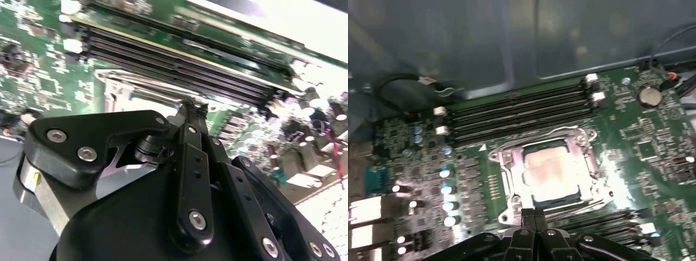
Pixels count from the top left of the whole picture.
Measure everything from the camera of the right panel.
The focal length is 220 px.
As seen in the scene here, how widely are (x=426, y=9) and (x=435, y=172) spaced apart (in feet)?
0.442

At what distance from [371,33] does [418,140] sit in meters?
0.099

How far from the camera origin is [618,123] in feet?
0.677

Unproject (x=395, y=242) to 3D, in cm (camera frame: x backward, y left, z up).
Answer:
(-18.1, 10.6, -9.3)

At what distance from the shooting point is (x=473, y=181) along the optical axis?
0.623 feet

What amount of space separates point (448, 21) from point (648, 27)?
16.0 cm

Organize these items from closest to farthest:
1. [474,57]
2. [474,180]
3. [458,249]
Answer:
[458,249], [474,57], [474,180]

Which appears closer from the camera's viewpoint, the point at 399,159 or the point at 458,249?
the point at 458,249

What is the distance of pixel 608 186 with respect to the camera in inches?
7.41

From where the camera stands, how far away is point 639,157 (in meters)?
0.195

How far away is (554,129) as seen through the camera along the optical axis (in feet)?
0.675

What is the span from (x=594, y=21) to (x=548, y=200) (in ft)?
0.476

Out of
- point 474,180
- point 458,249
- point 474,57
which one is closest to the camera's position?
point 458,249

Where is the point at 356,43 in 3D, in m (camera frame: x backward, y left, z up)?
(-0.134, 0.103, 0.056)

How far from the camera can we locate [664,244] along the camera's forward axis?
173mm

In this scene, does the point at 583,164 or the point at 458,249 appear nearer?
the point at 458,249

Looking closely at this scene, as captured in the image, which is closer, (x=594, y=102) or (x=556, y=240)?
(x=556, y=240)

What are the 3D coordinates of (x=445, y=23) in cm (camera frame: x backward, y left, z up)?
(-13.6, 4.8, 7.0)

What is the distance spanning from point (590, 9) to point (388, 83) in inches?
6.27

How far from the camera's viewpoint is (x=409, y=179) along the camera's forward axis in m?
0.199

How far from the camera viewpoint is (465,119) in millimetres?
211

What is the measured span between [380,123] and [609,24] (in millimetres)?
230

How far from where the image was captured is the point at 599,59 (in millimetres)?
207
